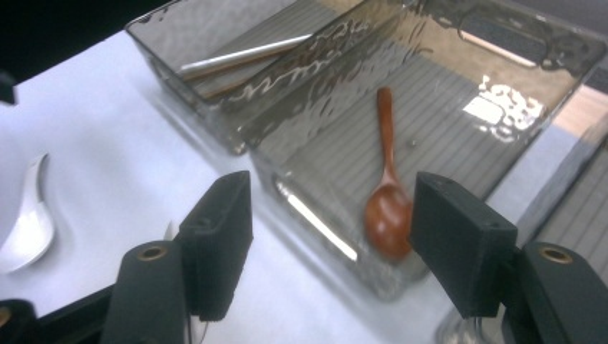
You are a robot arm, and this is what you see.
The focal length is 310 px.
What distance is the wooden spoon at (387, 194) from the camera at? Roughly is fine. 25 centimeters
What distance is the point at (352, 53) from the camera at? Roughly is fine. 32 centimeters
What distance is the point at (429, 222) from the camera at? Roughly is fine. 9 centimeters
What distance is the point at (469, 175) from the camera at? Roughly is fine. 27 centimeters
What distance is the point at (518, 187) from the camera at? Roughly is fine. 27 centimeters
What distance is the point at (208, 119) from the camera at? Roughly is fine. 28 centimeters
